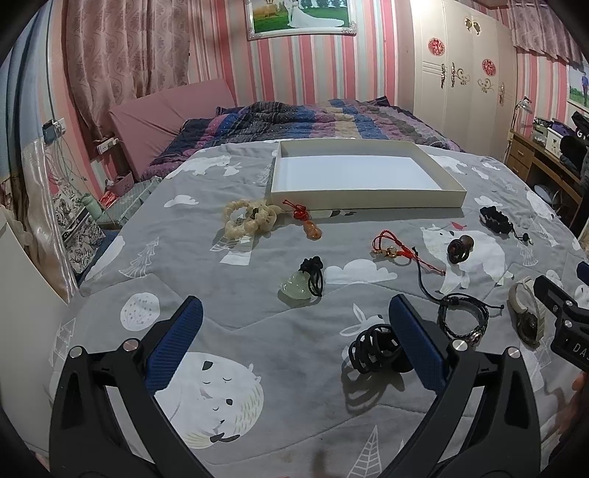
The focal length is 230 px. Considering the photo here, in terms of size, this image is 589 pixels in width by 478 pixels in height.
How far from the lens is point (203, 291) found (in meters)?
0.232

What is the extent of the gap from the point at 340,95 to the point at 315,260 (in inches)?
117.79

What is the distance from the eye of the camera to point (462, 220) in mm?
297

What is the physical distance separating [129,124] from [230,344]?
166.9cm

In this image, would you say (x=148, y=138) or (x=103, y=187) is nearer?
(x=103, y=187)

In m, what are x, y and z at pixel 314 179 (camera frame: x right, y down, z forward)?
(0.038, -0.101, 0.406)

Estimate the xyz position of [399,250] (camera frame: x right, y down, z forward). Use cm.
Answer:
(13.1, 1.9, 26.0)

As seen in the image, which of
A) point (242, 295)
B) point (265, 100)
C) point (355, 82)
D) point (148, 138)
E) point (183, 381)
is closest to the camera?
point (183, 381)

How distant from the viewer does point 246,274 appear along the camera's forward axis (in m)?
0.249

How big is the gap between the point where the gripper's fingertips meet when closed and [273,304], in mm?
96

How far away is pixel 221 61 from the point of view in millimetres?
2296

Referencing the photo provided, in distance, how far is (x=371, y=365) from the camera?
0.454 feet

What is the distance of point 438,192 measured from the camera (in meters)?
0.304

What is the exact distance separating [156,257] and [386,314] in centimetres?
29.6

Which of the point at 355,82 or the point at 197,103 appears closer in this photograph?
the point at 197,103

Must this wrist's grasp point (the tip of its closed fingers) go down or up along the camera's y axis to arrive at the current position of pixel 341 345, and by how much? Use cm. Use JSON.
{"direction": "down", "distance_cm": 6.3}

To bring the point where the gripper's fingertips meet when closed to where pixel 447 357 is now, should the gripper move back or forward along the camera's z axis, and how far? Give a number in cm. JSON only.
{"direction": "back", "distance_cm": 7.4}

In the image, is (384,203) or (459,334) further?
(384,203)

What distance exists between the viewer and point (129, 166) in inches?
48.12

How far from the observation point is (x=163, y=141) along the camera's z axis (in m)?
1.464

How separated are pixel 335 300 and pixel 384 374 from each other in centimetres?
8.9

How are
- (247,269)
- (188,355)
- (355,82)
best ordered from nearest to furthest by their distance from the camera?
(188,355) < (247,269) < (355,82)

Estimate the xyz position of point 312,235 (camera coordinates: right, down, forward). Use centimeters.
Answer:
(2.3, 0.0, 29.1)

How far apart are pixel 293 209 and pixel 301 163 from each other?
0.184m

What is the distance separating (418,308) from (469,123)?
295.5cm

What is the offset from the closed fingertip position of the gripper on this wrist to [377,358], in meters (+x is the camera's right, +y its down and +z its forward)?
(0.059, 0.053, 0.006)

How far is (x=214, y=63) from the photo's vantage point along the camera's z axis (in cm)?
223.5
